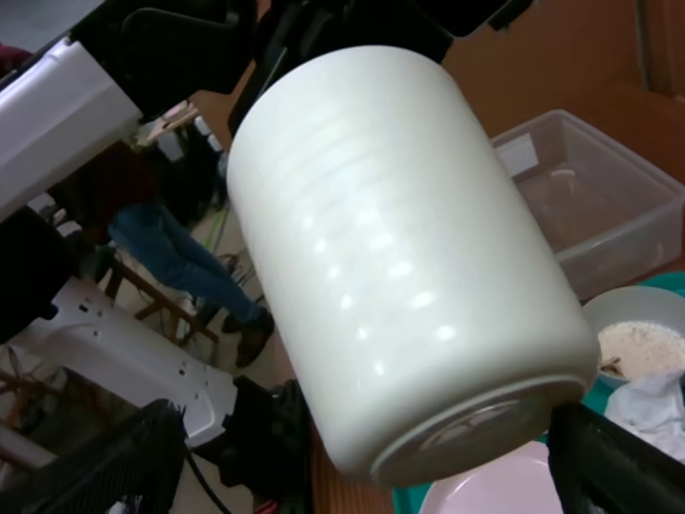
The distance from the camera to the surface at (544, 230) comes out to 684 mm.
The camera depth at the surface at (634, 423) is 403 mm.
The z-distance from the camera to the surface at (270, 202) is 103 mm.
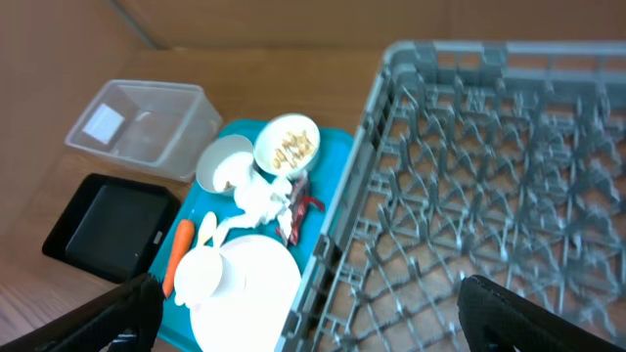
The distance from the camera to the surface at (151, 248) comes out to 571 mm.
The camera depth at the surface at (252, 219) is 524 mm.
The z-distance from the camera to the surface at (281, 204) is 509 mm.
